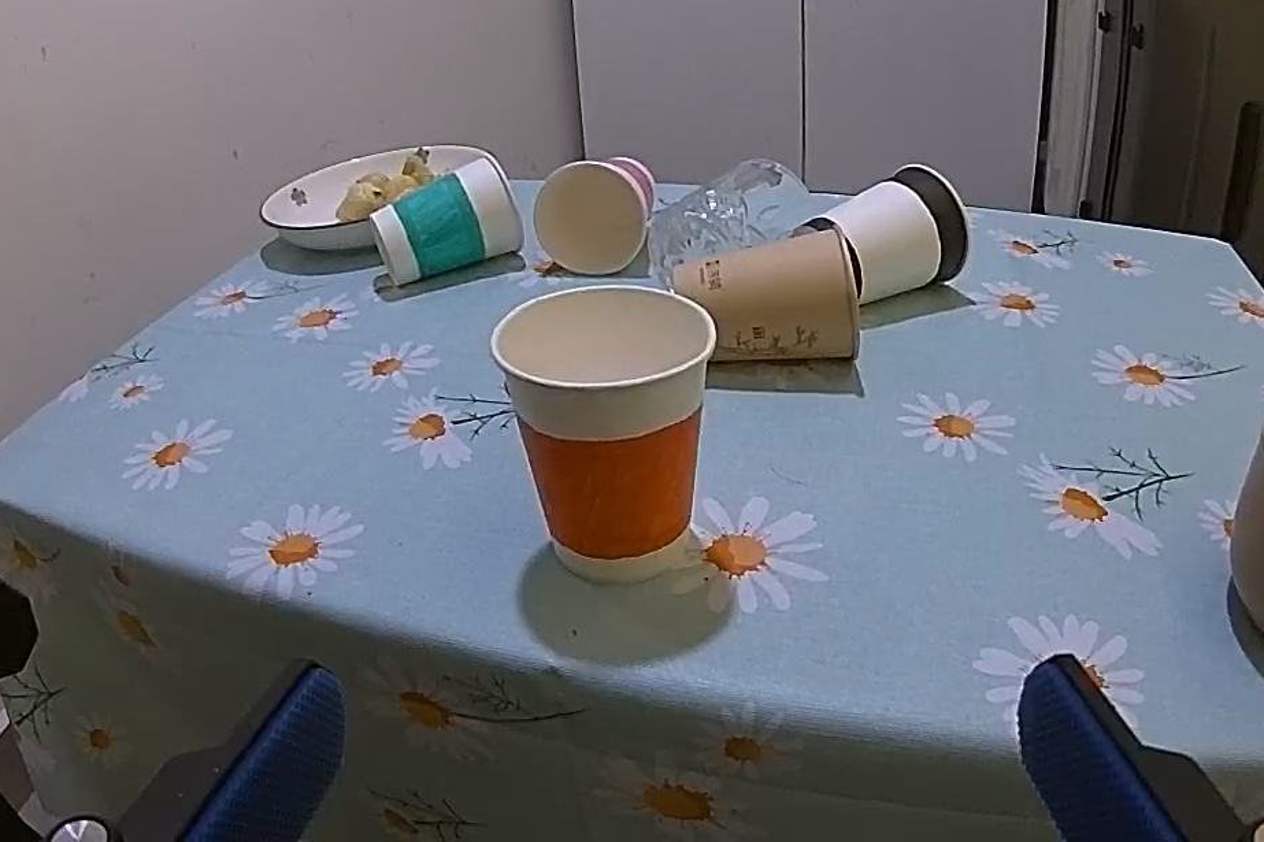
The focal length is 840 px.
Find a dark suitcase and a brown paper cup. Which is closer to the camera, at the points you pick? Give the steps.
Dark suitcase: at (1207, 67), depth ~ 96.4 cm
Brown paper cup: at (781, 303), depth ~ 40.0 cm
Compare the depths: 40.0 < 96.4
Closer to the camera: brown paper cup
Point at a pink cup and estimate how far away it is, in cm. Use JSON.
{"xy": [590, 210], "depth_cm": 52.5}
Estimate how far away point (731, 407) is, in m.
0.405
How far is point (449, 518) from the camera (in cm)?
34.6
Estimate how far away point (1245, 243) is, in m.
1.073
